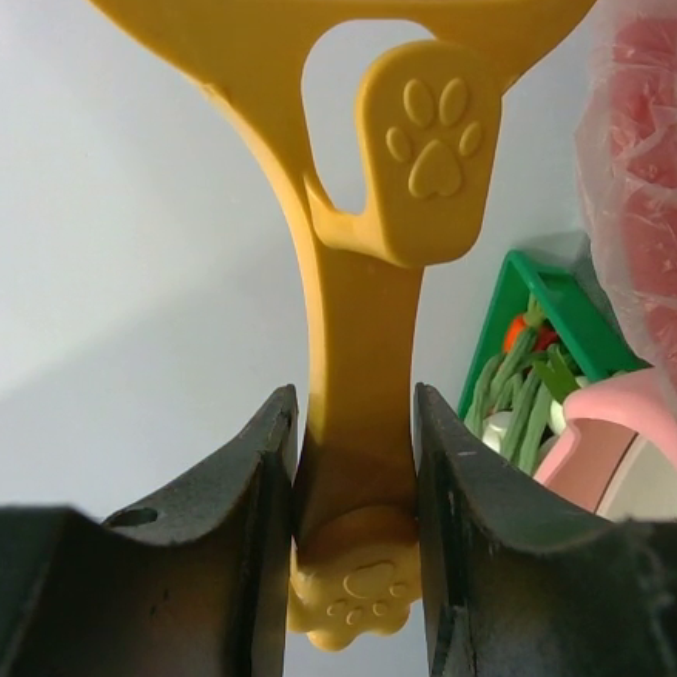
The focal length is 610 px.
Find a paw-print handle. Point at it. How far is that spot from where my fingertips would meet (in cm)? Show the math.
Where the fingertips would meet: pixel (359, 400), depth ≈ 14.9 cm
Paw-print handle: pixel (429, 94), depth ≈ 8.1 cm
Forward = object depth − fingertip depth = 8.1 − 14.9 = -6.8 cm
Right of the fingertips ≈ 1.0 cm
Down from the fingertips ≈ -5.0 cm
Distance = √(forward² + right² + down²) = √((-6.8)² + 1.0² + (-5.0)²) = 8.5 cm
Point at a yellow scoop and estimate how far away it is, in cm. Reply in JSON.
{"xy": [238, 17], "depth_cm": 8.2}
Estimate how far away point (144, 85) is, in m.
0.489
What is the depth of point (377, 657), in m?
0.760
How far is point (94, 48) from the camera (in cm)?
46.7
